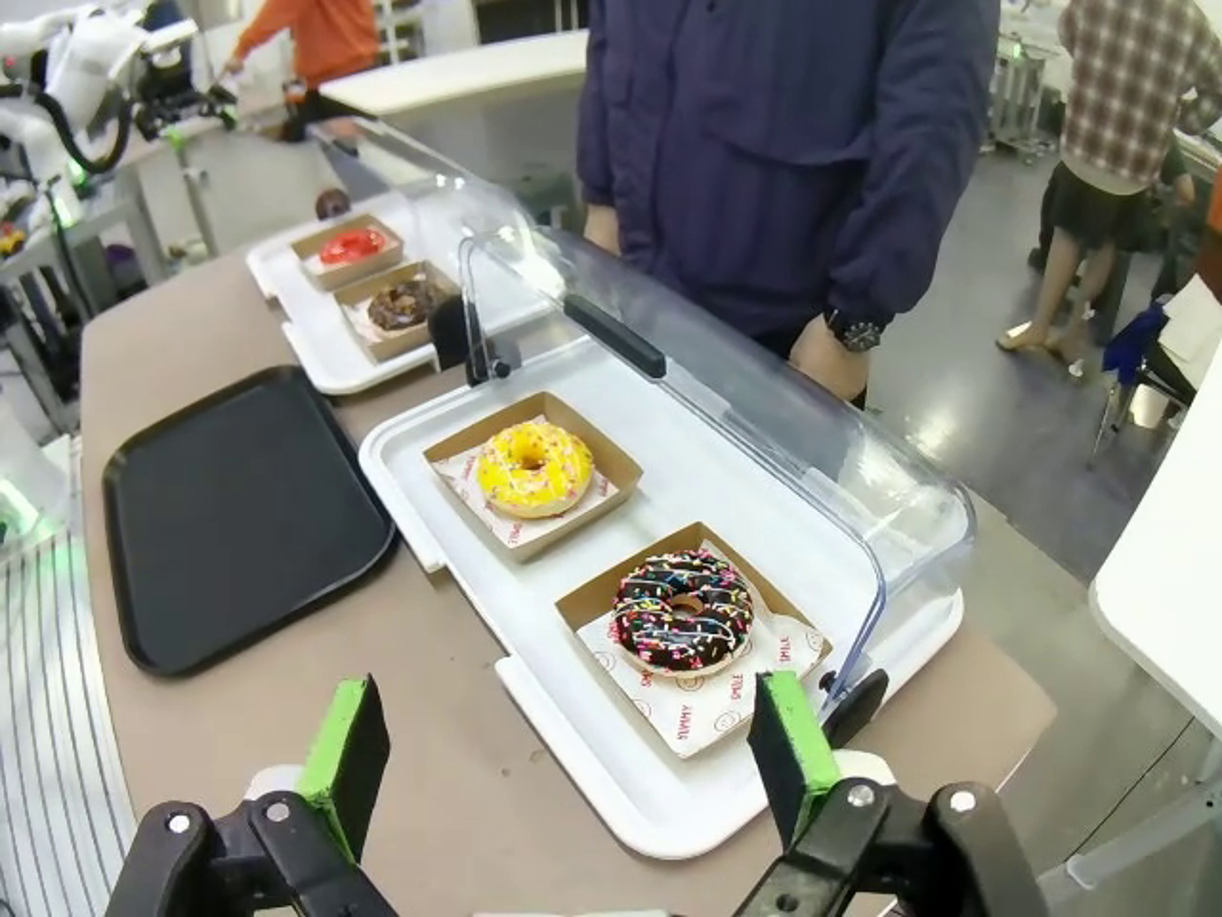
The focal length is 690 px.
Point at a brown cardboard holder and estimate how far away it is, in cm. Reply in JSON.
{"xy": [613, 459], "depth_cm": 56.7}
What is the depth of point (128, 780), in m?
0.383
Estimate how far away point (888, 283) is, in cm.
64.4
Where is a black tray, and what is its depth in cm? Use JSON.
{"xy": [243, 514], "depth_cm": 56.9}
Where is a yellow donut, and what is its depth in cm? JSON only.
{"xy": [537, 469], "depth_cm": 57.5}
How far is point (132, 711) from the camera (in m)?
0.424
